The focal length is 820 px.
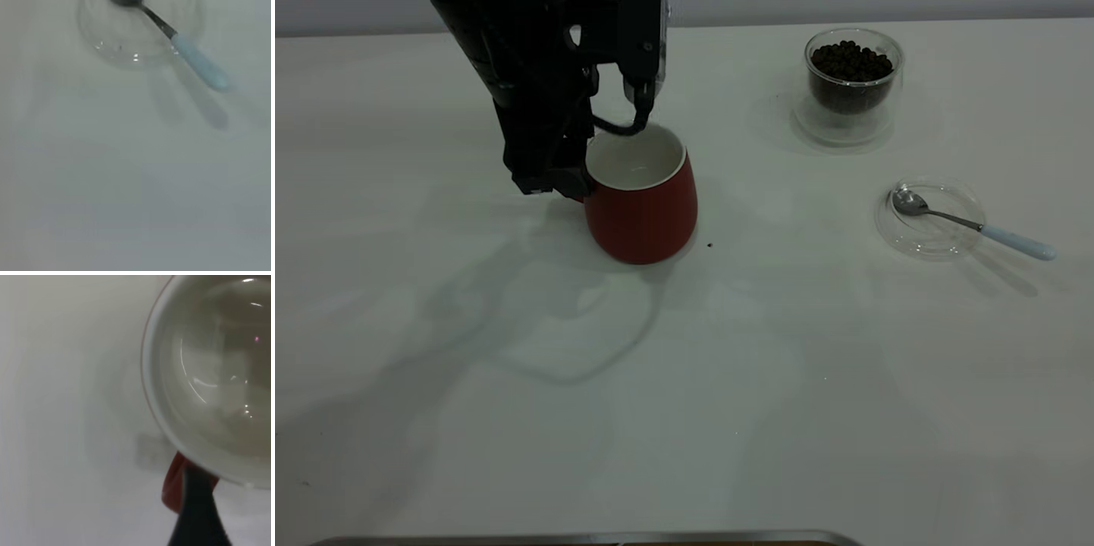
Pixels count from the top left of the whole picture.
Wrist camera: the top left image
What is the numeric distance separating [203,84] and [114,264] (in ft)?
0.451

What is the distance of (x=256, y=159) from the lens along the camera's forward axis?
20.30 inches

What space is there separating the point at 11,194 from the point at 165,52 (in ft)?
0.463

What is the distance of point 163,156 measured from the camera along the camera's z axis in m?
0.518

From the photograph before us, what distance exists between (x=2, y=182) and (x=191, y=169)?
0.377 feet

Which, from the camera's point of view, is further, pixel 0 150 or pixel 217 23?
pixel 217 23

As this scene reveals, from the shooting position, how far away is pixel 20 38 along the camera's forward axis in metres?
0.562

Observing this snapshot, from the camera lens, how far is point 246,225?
49.5cm

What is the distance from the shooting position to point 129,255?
48.7 cm

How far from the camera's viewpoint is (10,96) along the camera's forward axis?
54.0cm

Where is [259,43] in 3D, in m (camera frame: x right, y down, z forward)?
(0.085, -0.063, 0.559)

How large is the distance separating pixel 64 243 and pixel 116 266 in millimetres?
34

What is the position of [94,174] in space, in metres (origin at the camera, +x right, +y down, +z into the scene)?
(-0.025, 0.024, 0.512)

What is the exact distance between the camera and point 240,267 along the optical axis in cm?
48.2

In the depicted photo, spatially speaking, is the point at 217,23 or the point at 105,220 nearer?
the point at 105,220

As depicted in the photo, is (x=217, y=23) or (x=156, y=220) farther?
(x=217, y=23)

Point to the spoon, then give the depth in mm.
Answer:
(181,46), 550 mm

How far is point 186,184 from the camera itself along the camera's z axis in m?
0.509
